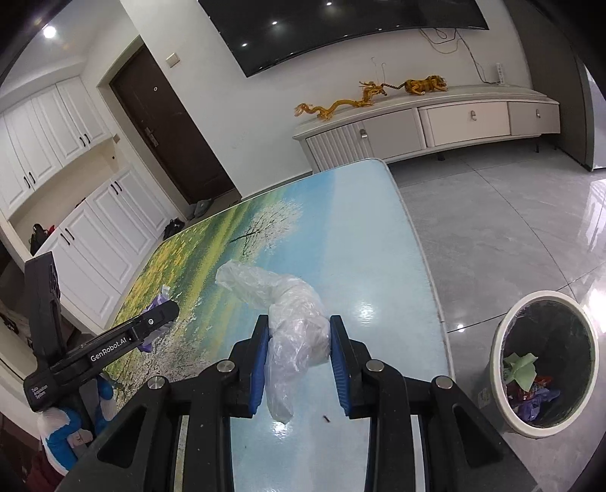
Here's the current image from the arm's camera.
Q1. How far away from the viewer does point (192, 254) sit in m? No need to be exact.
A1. 0.40 m

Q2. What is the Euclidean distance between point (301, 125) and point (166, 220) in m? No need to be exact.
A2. 1.87 m

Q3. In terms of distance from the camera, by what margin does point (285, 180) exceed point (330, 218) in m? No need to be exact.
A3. 1.24 m

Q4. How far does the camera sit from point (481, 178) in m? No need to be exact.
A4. 0.85 m

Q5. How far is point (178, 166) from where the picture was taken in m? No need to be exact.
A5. 2.10 m

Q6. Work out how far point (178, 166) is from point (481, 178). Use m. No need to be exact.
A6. 2.61 m

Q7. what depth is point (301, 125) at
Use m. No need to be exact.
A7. 1.15 m

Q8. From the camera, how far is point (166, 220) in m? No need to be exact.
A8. 2.25 m

